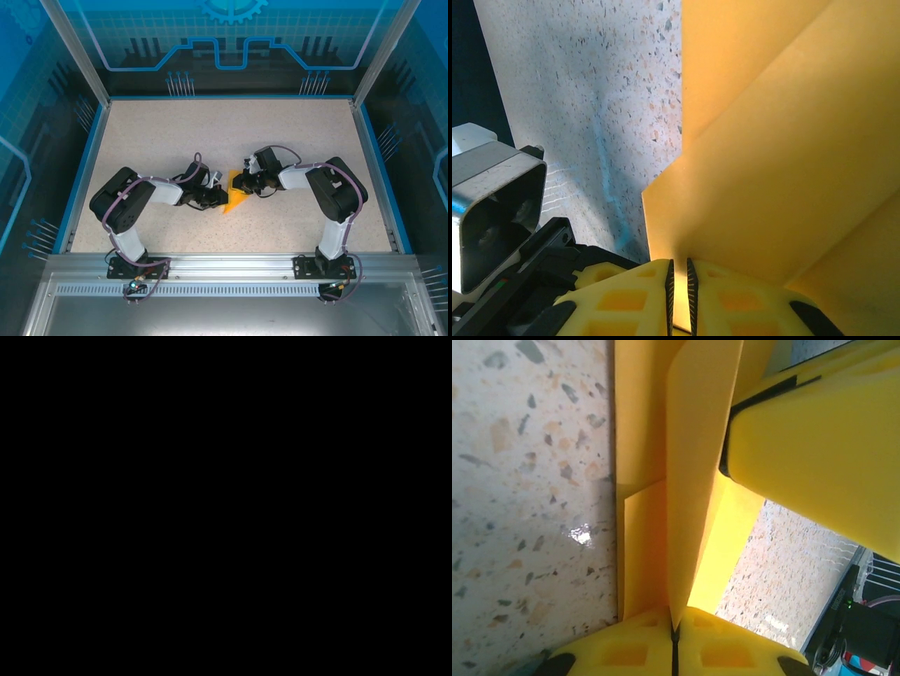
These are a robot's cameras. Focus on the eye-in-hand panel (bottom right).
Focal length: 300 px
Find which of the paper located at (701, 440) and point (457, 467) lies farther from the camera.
The paper located at (701, 440) is further away.

